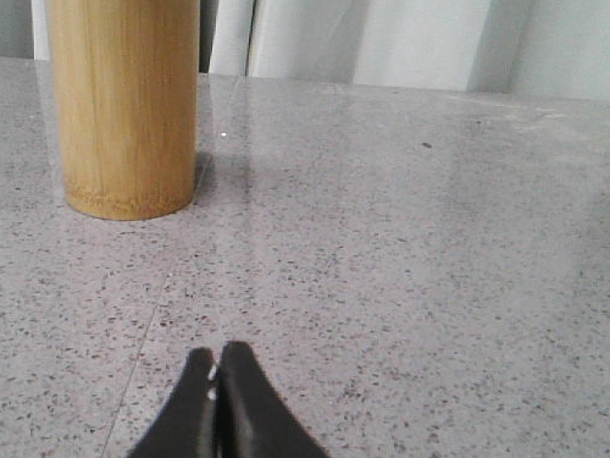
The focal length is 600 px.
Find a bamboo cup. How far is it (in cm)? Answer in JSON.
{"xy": [123, 17], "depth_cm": 28.3}
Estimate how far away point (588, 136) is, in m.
0.511
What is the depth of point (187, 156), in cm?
34.8
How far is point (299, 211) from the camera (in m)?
0.360
